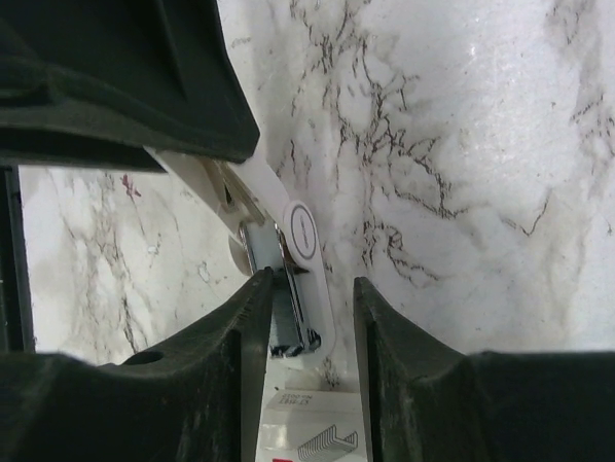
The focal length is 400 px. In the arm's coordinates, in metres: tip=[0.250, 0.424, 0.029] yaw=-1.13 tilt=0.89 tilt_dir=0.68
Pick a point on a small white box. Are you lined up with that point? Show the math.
Small white box: at (312, 430)
Spot straight below the gripper: (324, 282)
Error right in the image ≈ -0.001 m
Error up in the image ≈ -0.052 m
Image right, in the arm's axes = (cos(yaw), sin(yaw)) = (cos(-1.13), sin(-1.13)) = (0.427, -0.904)
Image up, in the arm's axes = (-sin(yaw), cos(yaw)) = (0.904, 0.427)
Move = error right × image right + error up × image up = -0.001 × (0.427, -0.904) + (-0.052) × (0.904, 0.427) = (-0.047, -0.021) m
Target = tip + move = (0.250, 0.424) + (-0.047, -0.021) = (0.203, 0.403) m
Distance to move = √((-0.047)² + (-0.021)²) = 0.051 m
Lined up (within 0.02 m)? 0.051 ≥ 0.02, so no
